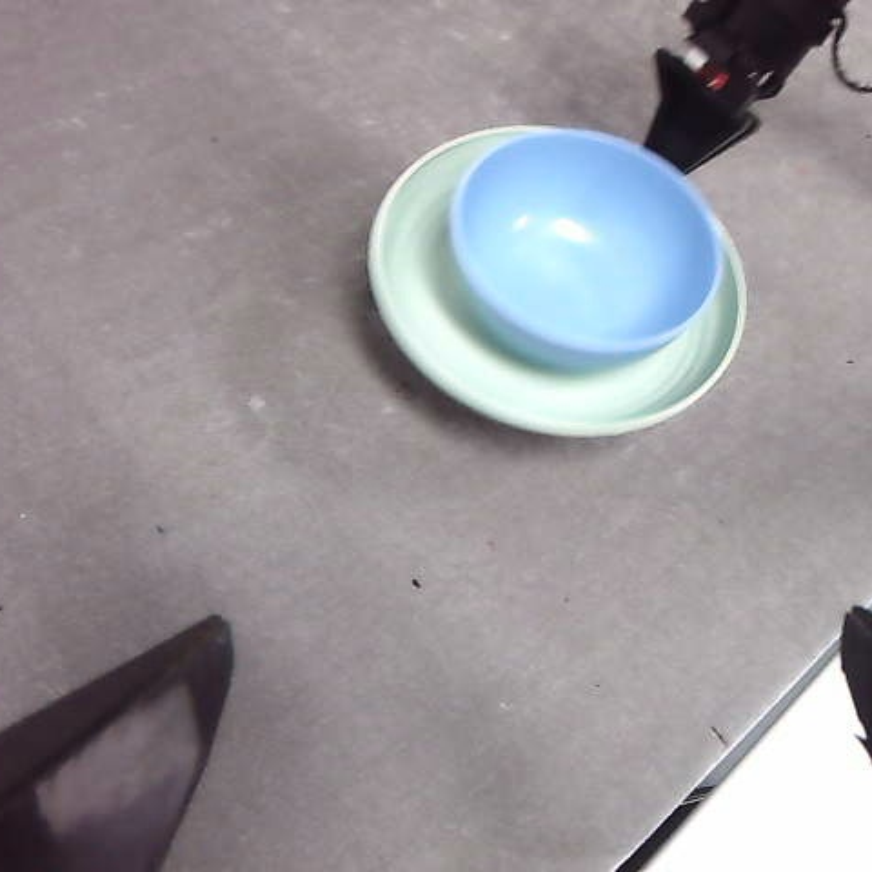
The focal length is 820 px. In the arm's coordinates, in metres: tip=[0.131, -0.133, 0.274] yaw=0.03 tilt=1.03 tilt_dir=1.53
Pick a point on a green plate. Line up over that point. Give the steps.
Green plate: pixel (420, 289)
Spot straight below the gripper: below the picture
Gap right in the picture ≈ -0.044 m
Gap up in the picture ≈ 0.290 m
Picture right, in the arm's axes = (cos(yaw), sin(yaw)) = (cos(0.03), sin(0.03)) = (1.000, 0.030)
Picture up, in the arm's axes = (-sin(yaw), cos(yaw)) = (-0.030, 1.000)
Move = gap right * picture right + gap up * picture up = -0.044 * (1.000, 0.030) + 0.290 * (-0.030, 1.000) = (-0.053, 0.289) m
Goal = tip + move = (0.131, -0.133) + (-0.053, 0.289) = (0.078, 0.156) m
Length of the move = sqrt((-0.053)^2 + 0.289^2) = 0.294 m
Already lined up (within 0.02 m)? 0.294 >= 0.02, so no
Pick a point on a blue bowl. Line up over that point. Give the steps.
Blue bowl: pixel (589, 253)
Spot straight below the gripper: below the picture
Gap right in the picture ≈ 0.055 m
Gap up in the picture ≈ 0.357 m
Picture right, in the arm's axes = (cos(yaw), sin(yaw)) = (cos(0.03), sin(0.03)) = (1.000, 0.030)
Picture up, in the arm's axes = (-sin(yaw), cos(yaw)) = (-0.030, 1.000)
Move = gap right * picture right + gap up * picture up = 0.055 * (1.000, 0.030) + 0.357 * (-0.030, 1.000) = (0.044, 0.359) m
Goal = tip + move = (0.131, -0.133) + (0.044, 0.359) = (0.175, 0.226) m
Length of the move = sqrt(0.044^2 + 0.359^2) = 0.362 m
Already lined up (within 0.02 m)? 0.362 >= 0.02, so no
